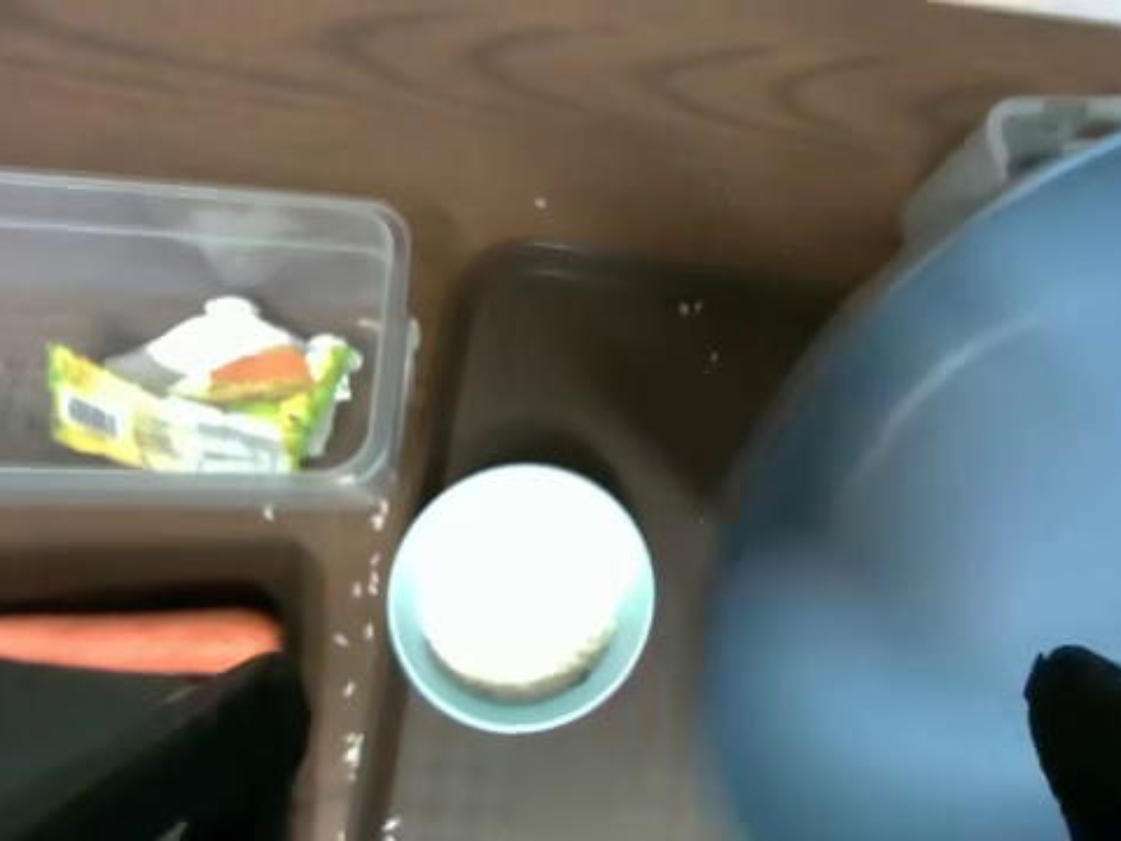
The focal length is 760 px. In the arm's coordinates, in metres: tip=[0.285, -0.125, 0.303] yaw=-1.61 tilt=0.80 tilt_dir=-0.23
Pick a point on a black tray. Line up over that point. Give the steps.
Black tray: pixel (615, 358)
Going straight down, the gripper lands at: (552, 681)
Offset right in the image ≈ 0.027 m
Offset up in the image ≈ 0.177 m
Image right, in the arm's axes = (cos(yaw), sin(yaw)) = (cos(-1.61), sin(-1.61)) = (-0.039, -0.999)
Image up, in the arm's axes = (-sin(yaw), cos(yaw)) = (0.999, -0.039)
Move = offset right × image right + offset up × image up = 0.027 × (-0.039, -0.999) + 0.177 × (0.999, -0.039) = (0.176, -0.034) m
Target = tip + move = (0.285, -0.125) + (0.176, -0.034) = (0.461, -0.159) m
Length of the move = √(0.176² + (-0.034)²) = 0.179 m
Lined up before moving (within 0.02 m)? 0.179 ≥ 0.02, so no
